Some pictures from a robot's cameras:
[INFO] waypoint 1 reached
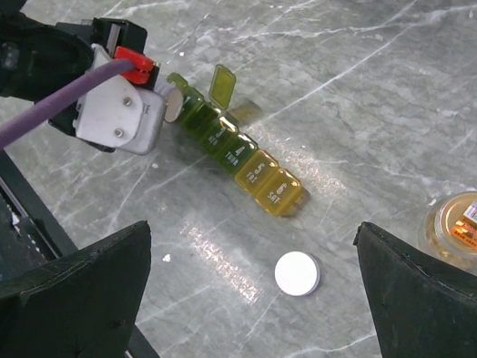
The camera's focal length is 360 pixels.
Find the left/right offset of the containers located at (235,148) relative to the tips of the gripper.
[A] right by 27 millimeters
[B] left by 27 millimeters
B
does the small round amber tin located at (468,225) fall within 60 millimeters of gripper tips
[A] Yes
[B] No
B
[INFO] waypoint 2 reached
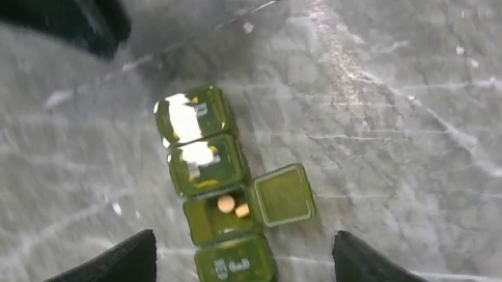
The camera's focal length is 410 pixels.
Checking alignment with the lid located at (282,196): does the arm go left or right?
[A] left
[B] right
B
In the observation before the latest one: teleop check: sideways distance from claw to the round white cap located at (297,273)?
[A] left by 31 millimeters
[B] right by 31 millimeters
B
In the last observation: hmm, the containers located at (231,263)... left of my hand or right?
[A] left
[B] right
A
